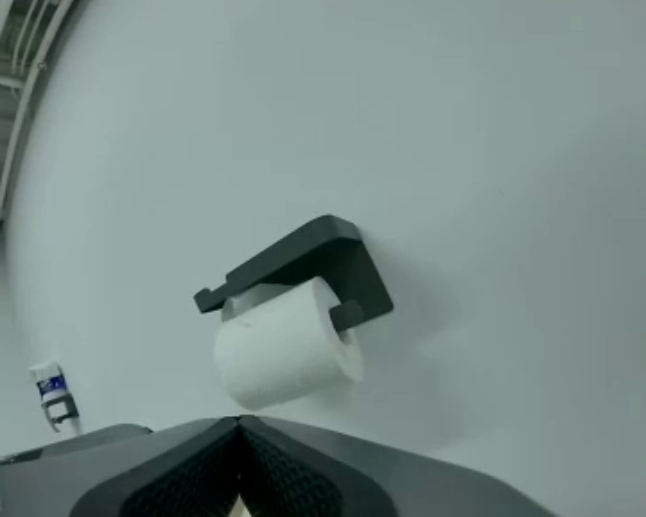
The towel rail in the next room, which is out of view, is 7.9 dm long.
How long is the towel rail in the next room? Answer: 7.9 dm
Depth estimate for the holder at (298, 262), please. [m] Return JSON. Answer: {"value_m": 0.232}
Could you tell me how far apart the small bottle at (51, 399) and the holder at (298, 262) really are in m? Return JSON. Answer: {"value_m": 1.135}
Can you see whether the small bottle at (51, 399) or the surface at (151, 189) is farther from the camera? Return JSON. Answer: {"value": "small bottle at (51, 399)"}
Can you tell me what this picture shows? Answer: A roll of toilet paper hangs on a dark wall-mounted holder, with a gripper at the bottom of the view and a small white and blue item on a mount to the left.
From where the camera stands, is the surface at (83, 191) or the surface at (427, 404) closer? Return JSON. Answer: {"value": "surface at (427, 404)"}
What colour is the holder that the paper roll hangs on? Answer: The holder is dark grey or black.
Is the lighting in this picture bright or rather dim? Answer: Rather dim
